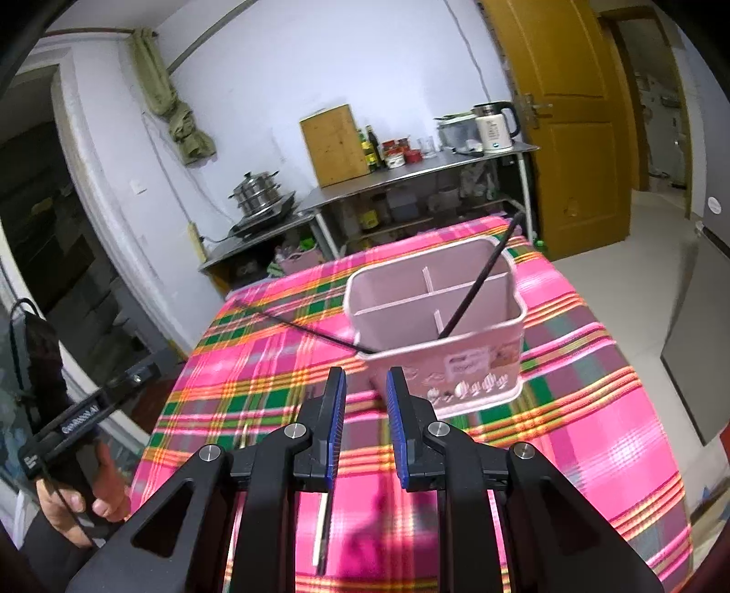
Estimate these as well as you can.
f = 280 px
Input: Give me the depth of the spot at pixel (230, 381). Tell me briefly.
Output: The depth is 17.6 inches.
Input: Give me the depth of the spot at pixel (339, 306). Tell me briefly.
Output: The depth is 20.1 inches.
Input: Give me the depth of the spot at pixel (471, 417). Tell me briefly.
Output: The depth is 10.2 inches.
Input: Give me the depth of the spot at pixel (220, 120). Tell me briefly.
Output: The depth is 51.9 inches.
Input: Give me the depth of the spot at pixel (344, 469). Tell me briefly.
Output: The depth is 10.3 inches.
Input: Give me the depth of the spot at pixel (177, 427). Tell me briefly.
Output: The depth is 15.4 inches.
